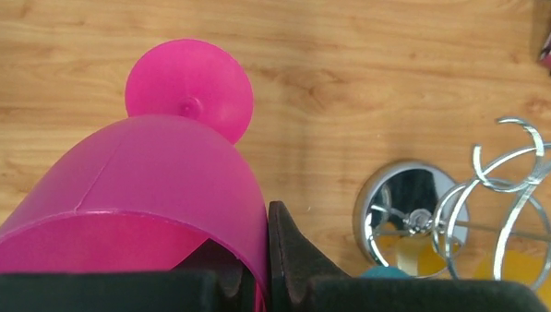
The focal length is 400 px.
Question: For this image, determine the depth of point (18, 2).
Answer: 16.5 in

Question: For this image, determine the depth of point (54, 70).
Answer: 16.7 in

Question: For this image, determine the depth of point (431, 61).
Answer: 20.2 in

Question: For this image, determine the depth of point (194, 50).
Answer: 8.4 in

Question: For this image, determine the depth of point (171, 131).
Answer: 4.5 in

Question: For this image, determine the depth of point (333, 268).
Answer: 3.1 in

